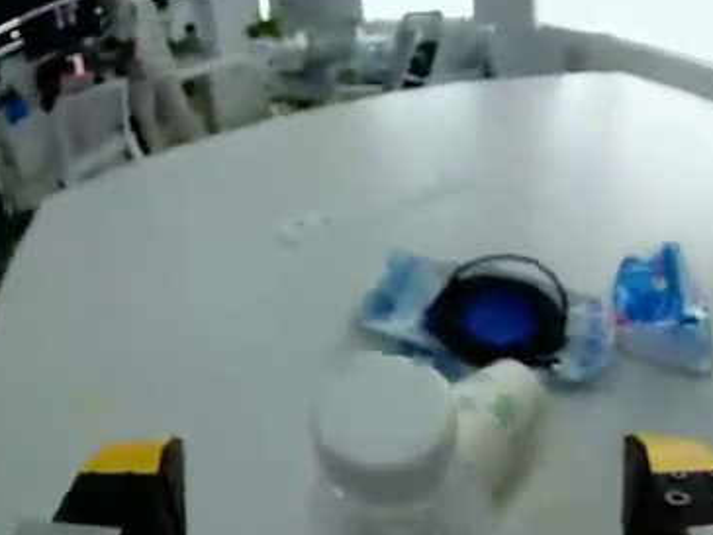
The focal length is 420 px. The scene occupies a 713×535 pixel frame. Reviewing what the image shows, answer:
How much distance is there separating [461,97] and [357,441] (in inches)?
44.49

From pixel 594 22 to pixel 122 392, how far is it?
2909mm

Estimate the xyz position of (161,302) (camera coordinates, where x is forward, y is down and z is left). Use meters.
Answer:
(0.410, 0.037, 0.210)

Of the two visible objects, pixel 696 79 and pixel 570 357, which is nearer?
pixel 570 357

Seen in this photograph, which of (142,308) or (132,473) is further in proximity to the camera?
(142,308)

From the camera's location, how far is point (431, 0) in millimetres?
3197

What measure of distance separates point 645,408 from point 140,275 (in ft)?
1.752

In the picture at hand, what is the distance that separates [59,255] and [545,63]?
9.705 feet

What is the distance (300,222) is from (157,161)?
0.533m

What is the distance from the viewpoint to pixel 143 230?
56.0cm

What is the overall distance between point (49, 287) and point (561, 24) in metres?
3.015

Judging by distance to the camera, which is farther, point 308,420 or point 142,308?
point 142,308

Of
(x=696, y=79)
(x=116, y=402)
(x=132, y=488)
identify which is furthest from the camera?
(x=696, y=79)

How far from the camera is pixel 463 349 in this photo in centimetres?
29.9

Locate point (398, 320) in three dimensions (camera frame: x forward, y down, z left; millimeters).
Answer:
(335, 43, -34)

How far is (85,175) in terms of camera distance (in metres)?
1.849

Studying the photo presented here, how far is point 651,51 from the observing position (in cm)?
171.6

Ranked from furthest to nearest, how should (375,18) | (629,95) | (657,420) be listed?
(375,18) → (629,95) → (657,420)

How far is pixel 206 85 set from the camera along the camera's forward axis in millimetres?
2697

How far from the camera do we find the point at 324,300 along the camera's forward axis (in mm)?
388

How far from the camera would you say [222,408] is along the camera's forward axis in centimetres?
29.3

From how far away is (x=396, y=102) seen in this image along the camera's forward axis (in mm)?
1022

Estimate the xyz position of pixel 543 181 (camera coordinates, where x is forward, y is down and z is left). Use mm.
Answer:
(558, -128, -273)
